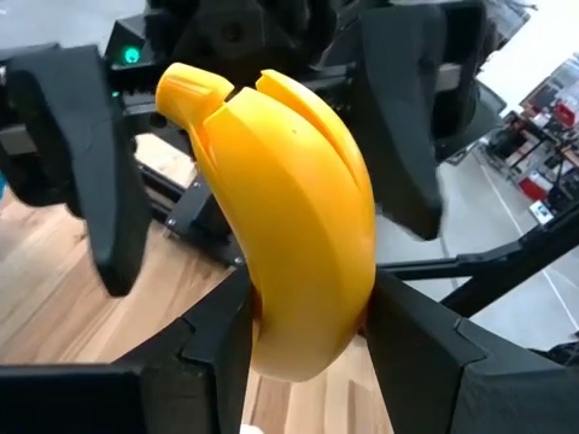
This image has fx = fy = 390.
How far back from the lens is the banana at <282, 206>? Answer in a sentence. The distance from the camera to the banana at <282, 206> is 83 millimetres.
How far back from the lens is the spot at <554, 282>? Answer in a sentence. The distance from the camera to the spot at <554, 282> is 4259 millimetres.
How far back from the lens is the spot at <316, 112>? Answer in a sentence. The distance from the camera to the spot at <316, 112> is 87 millimetres.
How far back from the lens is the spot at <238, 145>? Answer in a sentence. The distance from the camera to the spot at <238, 145> is 80 millimetres.
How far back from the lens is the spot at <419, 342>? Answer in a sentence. The distance from the camera to the spot at <419, 342> is 73 millimetres.
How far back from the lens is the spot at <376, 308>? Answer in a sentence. The distance from the camera to the spot at <376, 308> is 92 millimetres.
